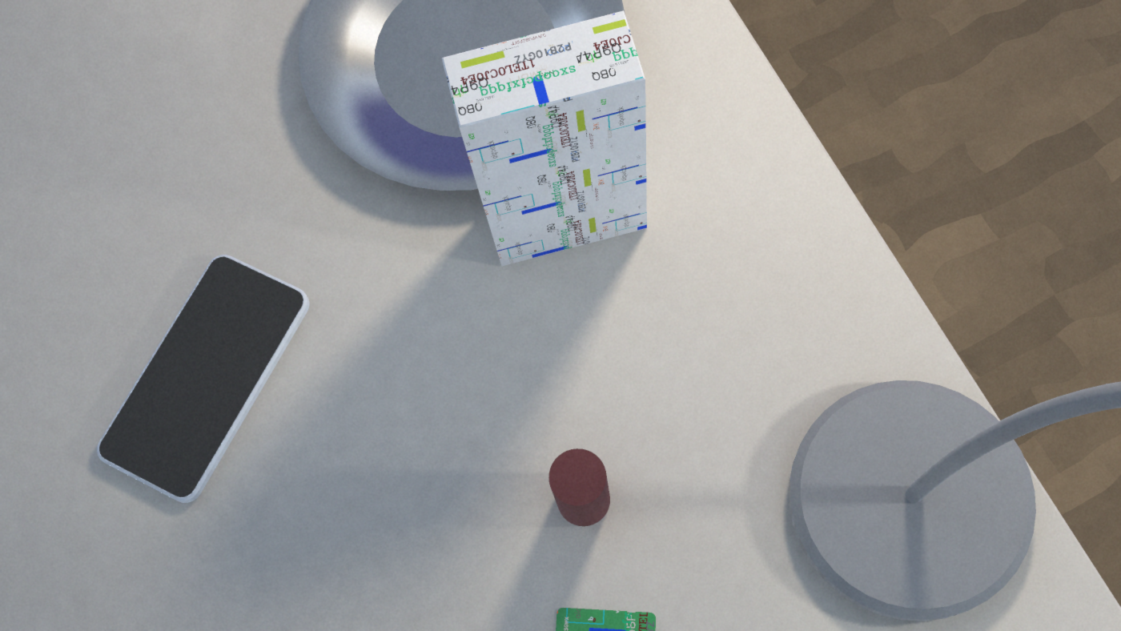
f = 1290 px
which farther the box at (555, 135) vs pixel (1091, 433): pixel (1091, 433)
which farther the phone at (203, 378) vs pixel (524, 155): the phone at (203, 378)
which farther pixel (946, 26) vs the cylinder at (580, 487): pixel (946, 26)
